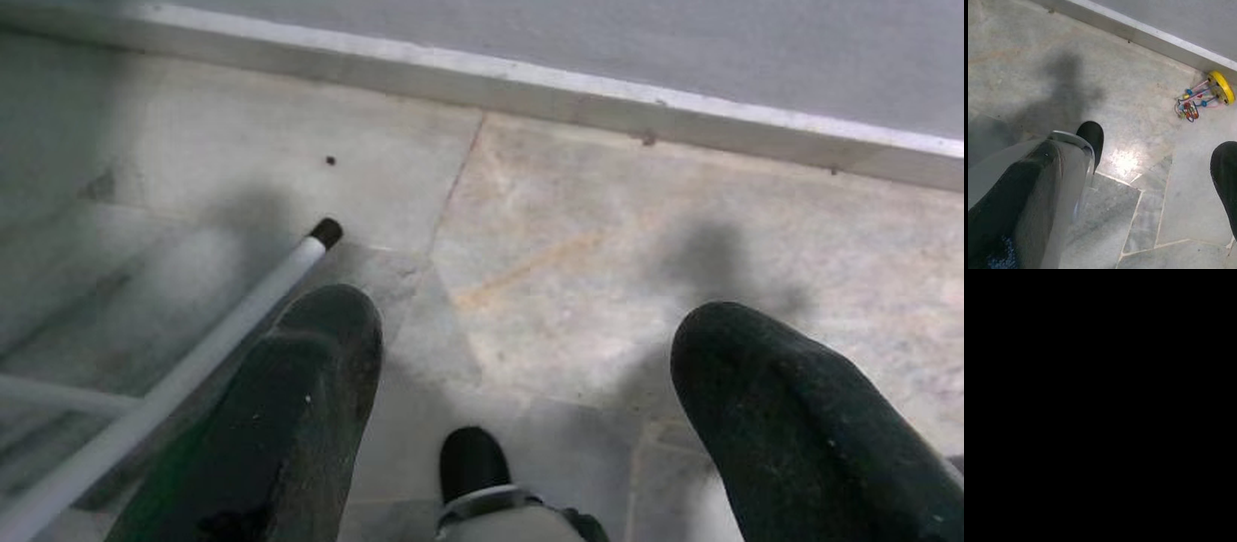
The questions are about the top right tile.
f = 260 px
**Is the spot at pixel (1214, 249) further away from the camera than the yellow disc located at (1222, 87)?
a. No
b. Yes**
b. Yes

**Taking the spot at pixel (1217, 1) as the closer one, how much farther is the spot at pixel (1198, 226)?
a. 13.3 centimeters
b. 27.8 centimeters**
b. 27.8 centimeters

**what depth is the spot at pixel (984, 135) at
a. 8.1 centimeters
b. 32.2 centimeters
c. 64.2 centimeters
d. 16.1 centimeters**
c. 64.2 centimeters

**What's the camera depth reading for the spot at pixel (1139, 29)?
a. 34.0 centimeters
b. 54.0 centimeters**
b. 54.0 centimeters

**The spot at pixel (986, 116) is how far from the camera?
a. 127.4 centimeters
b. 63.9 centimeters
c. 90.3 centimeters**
b. 63.9 centimeters

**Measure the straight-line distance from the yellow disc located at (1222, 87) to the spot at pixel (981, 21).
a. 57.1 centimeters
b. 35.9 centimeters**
a. 57.1 centimeters

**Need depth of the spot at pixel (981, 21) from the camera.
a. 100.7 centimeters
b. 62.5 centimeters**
b. 62.5 centimeters

